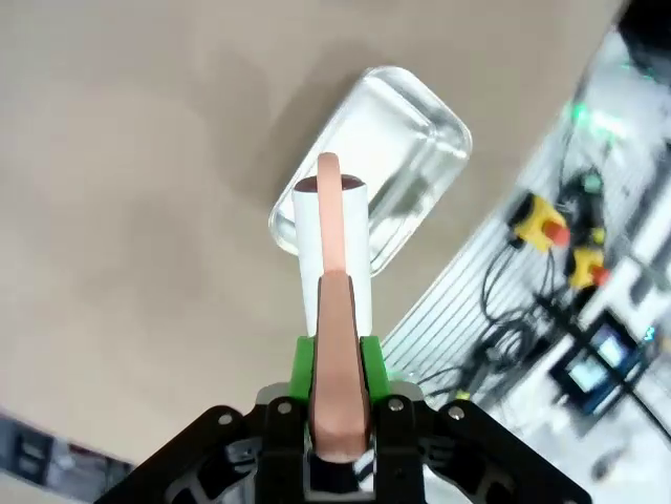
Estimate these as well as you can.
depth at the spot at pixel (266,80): 0.311m
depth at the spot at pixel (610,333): 0.797m
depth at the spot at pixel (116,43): 0.256m
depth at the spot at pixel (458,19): 0.319m
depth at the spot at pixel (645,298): 0.891m
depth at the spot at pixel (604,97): 0.524m
